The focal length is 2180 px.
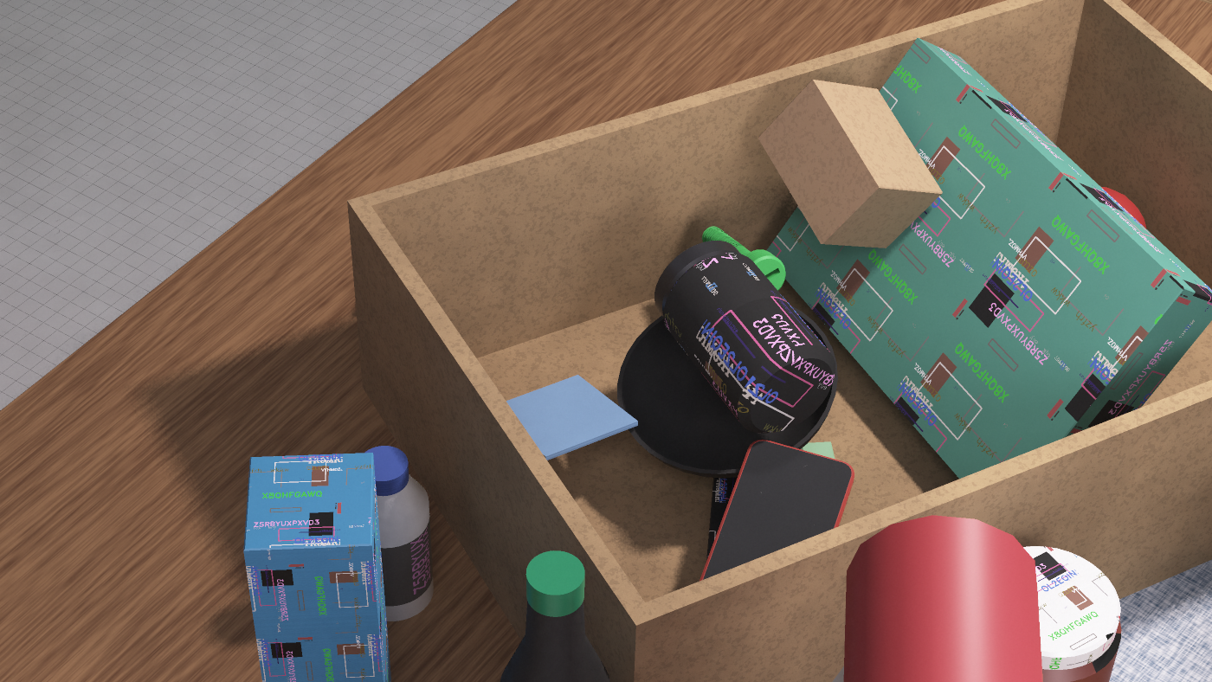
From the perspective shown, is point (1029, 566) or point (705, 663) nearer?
point (1029, 566)

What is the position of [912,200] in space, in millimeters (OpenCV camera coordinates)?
(207, -95, 1474)

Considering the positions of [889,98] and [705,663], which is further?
[889,98]

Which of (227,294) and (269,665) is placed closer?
(269,665)

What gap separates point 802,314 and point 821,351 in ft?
0.320

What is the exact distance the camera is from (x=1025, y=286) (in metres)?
1.430

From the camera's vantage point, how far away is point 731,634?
121.7cm

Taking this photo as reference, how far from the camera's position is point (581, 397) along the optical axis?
4.768ft

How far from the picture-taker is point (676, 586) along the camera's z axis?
4.613 ft

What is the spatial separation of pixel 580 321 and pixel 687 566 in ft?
0.800

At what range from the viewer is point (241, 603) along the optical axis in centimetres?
139.3

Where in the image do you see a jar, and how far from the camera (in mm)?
(744,337), 1372 mm

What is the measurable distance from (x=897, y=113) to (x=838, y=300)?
138 mm

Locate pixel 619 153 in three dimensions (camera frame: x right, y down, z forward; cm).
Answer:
(0.9, -12.9, 149.8)

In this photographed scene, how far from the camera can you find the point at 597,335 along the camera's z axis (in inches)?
62.16

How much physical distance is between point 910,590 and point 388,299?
549mm

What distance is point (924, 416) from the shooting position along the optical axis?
1.470 m

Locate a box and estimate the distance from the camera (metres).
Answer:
[999, 282], 1.445 metres

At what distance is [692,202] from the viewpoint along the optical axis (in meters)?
1.564
